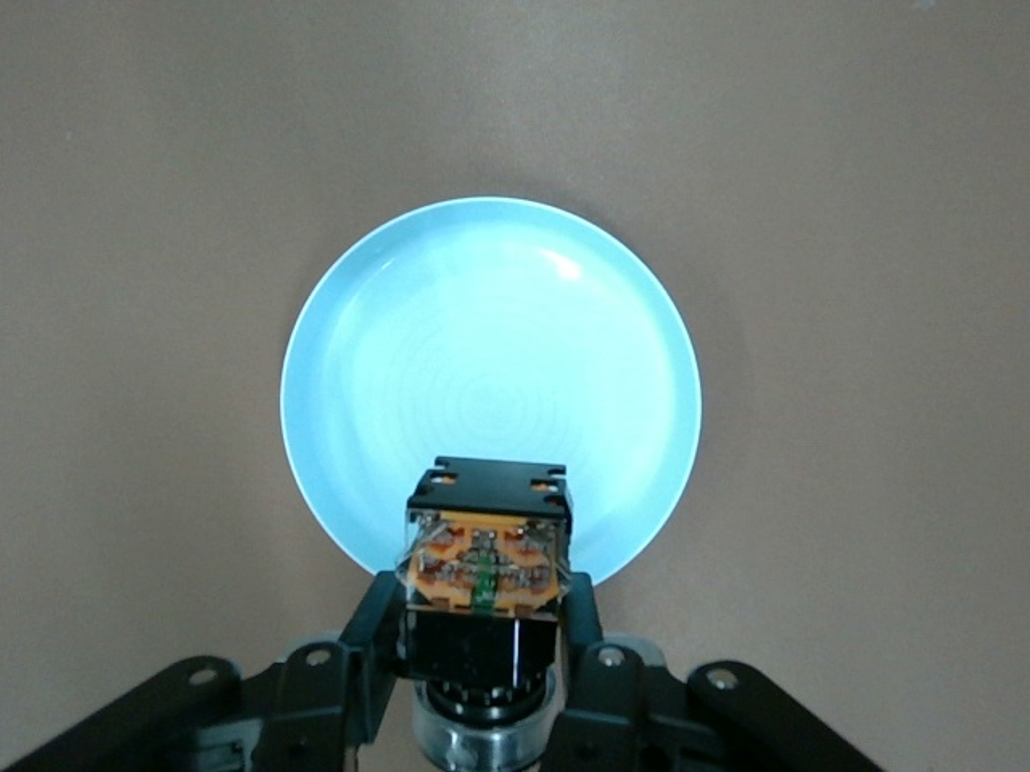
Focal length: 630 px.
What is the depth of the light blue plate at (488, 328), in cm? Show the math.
True span ~ 18.4 cm
Opposite edges: (284, 376), (698, 397)
Apparent span = sqrt((698 - 284)**2 + (397 - 376)**2) = 415 px
Depth = focal length * true span / apparent span = 630 * 18.4 / 415 = 27.9 cm
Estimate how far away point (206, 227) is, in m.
0.285
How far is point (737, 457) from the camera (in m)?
0.298
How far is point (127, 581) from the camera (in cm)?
31.1
